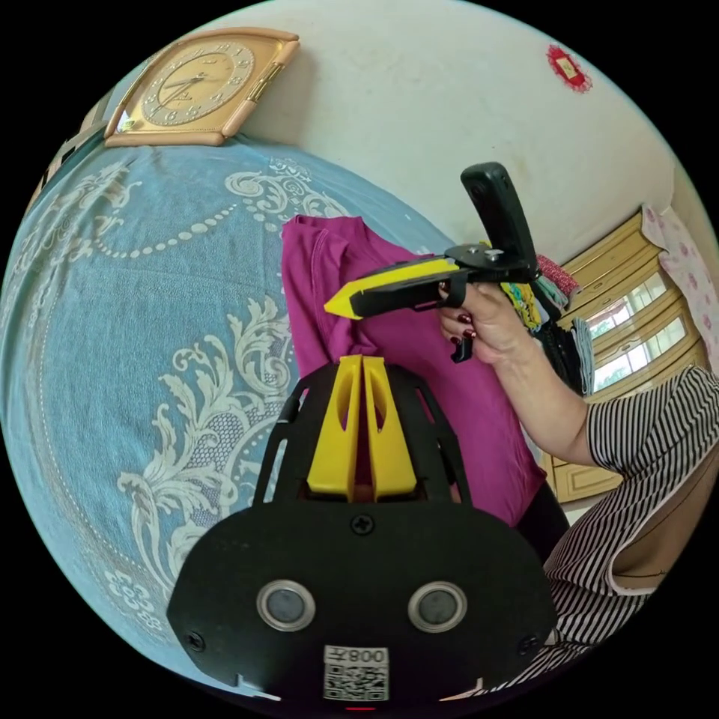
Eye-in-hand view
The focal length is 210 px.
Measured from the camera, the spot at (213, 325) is 18 cm away.
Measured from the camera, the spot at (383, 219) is 52 cm away.
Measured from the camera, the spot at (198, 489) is 12 cm away.
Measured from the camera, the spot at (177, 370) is 15 cm away.
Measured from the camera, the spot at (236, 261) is 22 cm away.
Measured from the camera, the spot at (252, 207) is 27 cm away.
